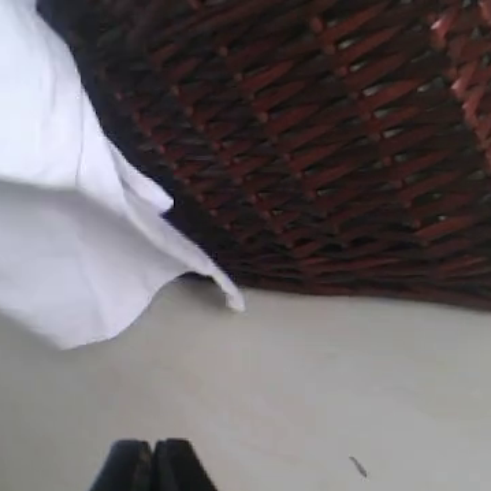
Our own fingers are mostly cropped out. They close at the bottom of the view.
Question: In which lateral direction, left or right, does the wicker basket at 345,147 sit relative to the gripper?
Answer: right

Question: if the hand moves 20 inches straight ahead, does it still fall short of the wicker basket at 345,147
Answer: no

Question: Gripper vs the wicker basket at 345,147 in the camera picture: move up or move down to point straight at it?
Answer: up

